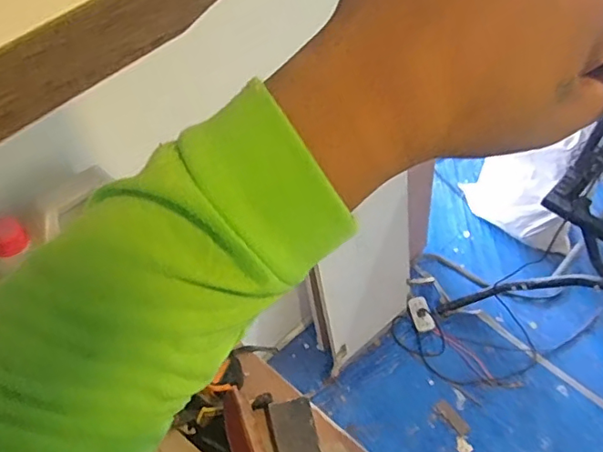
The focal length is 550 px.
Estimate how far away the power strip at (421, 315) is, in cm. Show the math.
Edge pixels: (413, 296), (428, 333)
Actual size ≈ 13.3 cm
Size in pixels = sqrt((428 - 413)^2 + (333 - 296)^2) = 40 px
Distance = focal length * actual size / size in pixels = 550 * 13.3 / 40 = 182.9 cm
